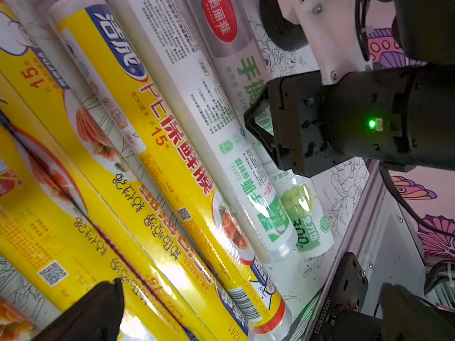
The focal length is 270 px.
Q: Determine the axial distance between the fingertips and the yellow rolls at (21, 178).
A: 5.8 cm.
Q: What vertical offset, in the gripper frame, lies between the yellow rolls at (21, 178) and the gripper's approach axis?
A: Up: 0.8 cm.
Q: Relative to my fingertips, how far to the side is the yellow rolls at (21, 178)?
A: Left: 12.0 cm.
